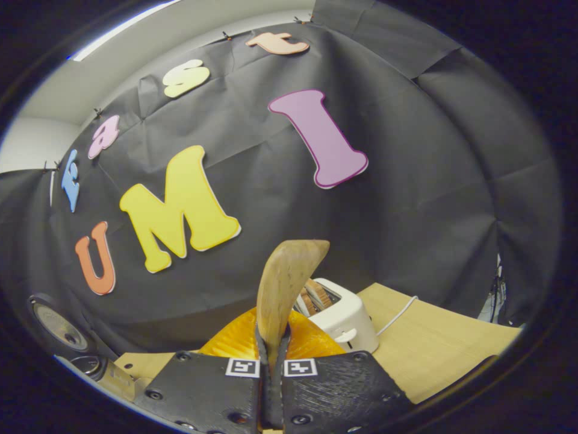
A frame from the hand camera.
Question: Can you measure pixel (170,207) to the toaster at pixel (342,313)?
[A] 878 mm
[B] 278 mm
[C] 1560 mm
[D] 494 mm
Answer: D

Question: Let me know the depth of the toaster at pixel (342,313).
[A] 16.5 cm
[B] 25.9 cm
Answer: B

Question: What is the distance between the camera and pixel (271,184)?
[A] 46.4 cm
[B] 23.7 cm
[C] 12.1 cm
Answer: A

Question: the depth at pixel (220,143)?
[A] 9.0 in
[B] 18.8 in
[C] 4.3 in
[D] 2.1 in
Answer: B

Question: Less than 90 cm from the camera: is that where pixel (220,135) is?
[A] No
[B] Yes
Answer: B

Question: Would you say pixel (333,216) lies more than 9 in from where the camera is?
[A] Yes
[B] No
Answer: A

